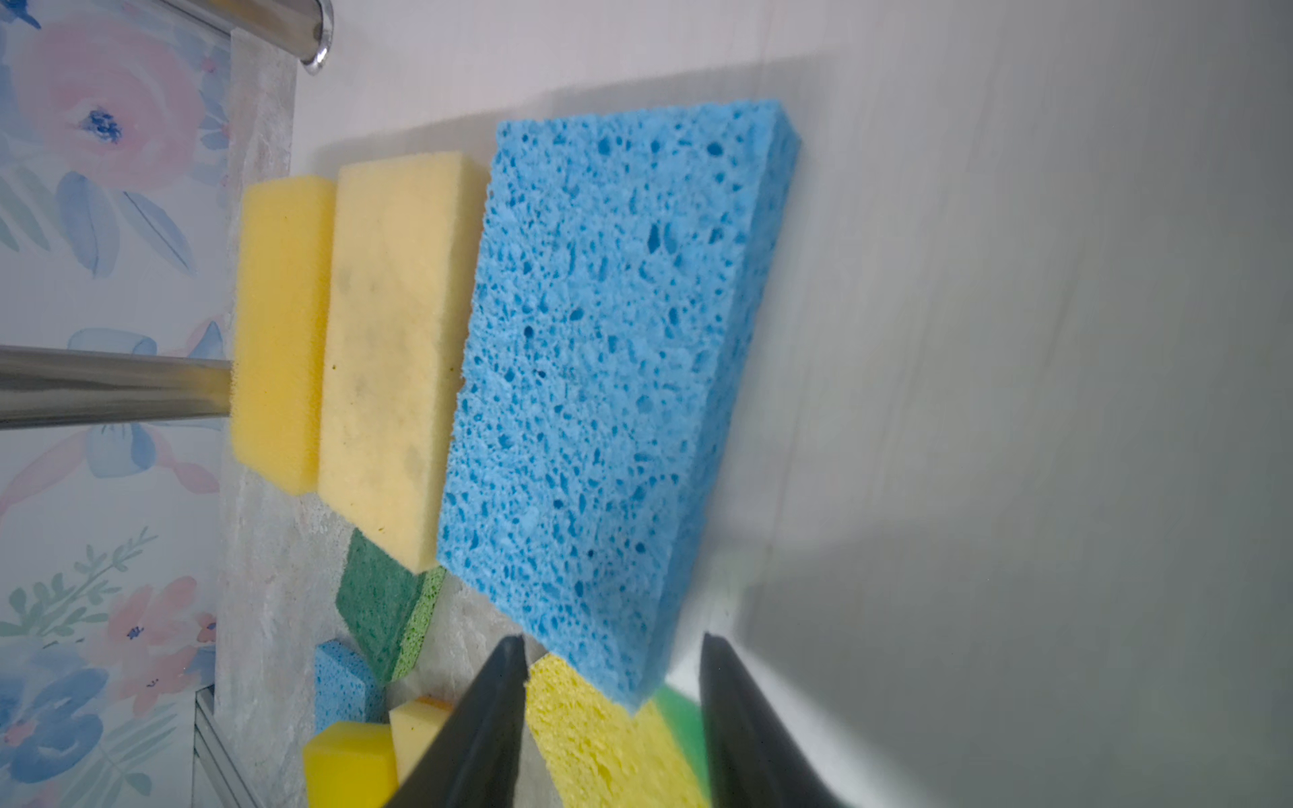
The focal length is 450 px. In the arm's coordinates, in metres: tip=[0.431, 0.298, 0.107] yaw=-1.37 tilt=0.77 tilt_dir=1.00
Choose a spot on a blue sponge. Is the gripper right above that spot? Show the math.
Blue sponge: at (635, 203)
Where the gripper would land: (625, 648)
Error right in the picture ≈ 0.005 m
Error up in the picture ≈ 0.091 m
Picture right, in the arm's axes = (cos(yaw), sin(yaw)) = (cos(-1.37), sin(-1.37)) = (0.199, -0.980)
Picture up, in the arm's axes = (-sin(yaw), cos(yaw)) = (0.980, 0.199)
Move = error right * picture right + error up * picture up = 0.005 * (0.199, -0.980) + 0.091 * (0.980, 0.199) = (0.090, 0.013) m
Target = tip + move = (0.431, 0.298) + (0.090, 0.013) = (0.521, 0.311) m
Length of the move = sqrt(0.090^2 + 0.013^2) = 0.091 m
Lined up (within 0.02 m)? 0.091 >= 0.02, so no
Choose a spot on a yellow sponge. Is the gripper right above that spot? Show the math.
Yellow sponge: at (285, 256)
Where the gripper would land: (625, 648)
Error right in the picture ≈ -0.146 m
Error up in the picture ≈ 0.107 m
Picture right, in the arm's axes = (cos(yaw), sin(yaw)) = (cos(-1.37), sin(-1.37)) = (0.199, -0.980)
Picture up, in the arm's axes = (-sin(yaw), cos(yaw)) = (0.980, 0.199)
Move = error right * picture right + error up * picture up = -0.146 * (0.199, -0.980) + 0.107 * (0.980, 0.199) = (0.076, 0.164) m
Target = tip + move = (0.431, 0.298) + (0.076, 0.164) = (0.507, 0.462) m
Length of the move = sqrt(0.076^2 + 0.164^2) = 0.181 m
Lined up (within 0.02 m)? 0.181 >= 0.02, so no
